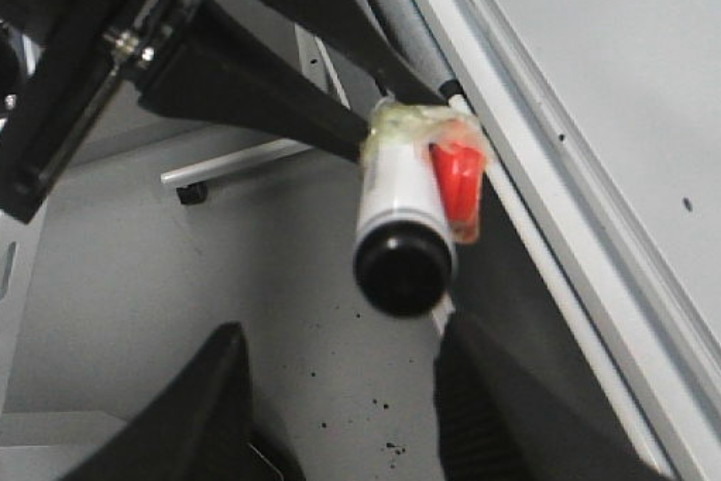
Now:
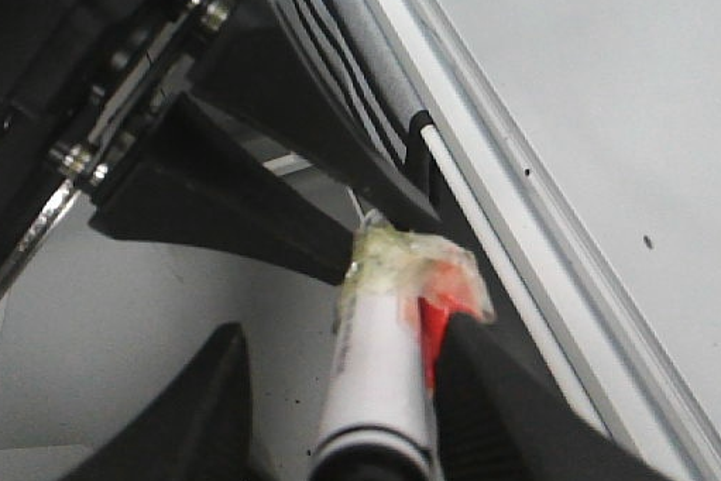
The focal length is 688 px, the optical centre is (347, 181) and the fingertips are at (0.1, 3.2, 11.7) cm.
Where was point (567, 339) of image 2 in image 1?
[595, 304]
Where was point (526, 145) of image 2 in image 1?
[562, 111]
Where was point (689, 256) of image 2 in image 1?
out of view
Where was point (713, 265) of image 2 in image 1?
out of view
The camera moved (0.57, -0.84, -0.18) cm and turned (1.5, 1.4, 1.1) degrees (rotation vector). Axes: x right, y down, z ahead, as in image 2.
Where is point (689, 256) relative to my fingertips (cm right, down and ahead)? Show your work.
Match in image 1: out of view, so can't triangulate
Estimated depth ≈ 21.3 cm
Right of the camera = (x - centre x) × depth / focal length = (689 - 347) × 21.3 / 688 = 10.6 cm
Down from the camera = (y - centre y) × depth / focal length = (256 - 181) × 21.3 / 688 = 2.3 cm
Offset = (right, down, depth) - fingertips = (10.6, 2.3, 21.3) - (0.1, 3.2, 11.7) = (10.5, -0.9, 9.6) cm
Between the fingers? no
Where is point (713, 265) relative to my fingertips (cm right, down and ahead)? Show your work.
Match in image 1: out of view, so can't triangulate
Estimated depth ≈ 20.4 cm
Right of the camera ≈ 10.7 cm
Down from the camera ≈ 2.5 cm
Offset = (right, down, depth) - fingertips = (10.7, 2.5, 20.4) - (0.1, 3.2, 11.7) = (10.6, -0.7, 8.7) cm
Between the fingers? no
